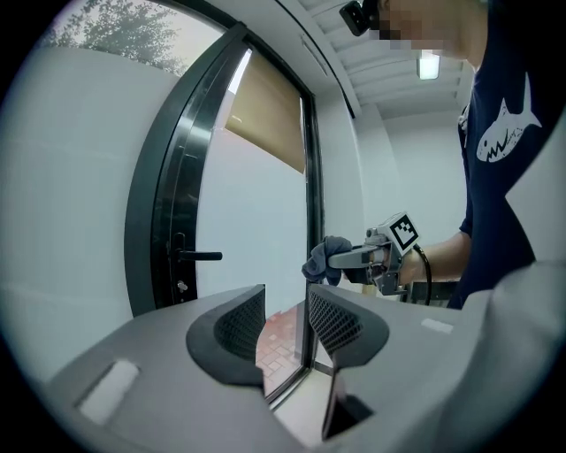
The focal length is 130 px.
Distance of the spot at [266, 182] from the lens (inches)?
Approx. 24 in
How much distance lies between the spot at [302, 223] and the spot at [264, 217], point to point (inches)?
Approx. 13 in
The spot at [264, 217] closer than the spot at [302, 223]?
Yes
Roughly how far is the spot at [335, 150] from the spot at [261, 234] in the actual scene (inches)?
Approx. 32 in
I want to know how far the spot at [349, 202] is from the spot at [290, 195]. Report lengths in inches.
Approx. 16 in
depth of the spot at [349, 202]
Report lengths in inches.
Approx. 33 in
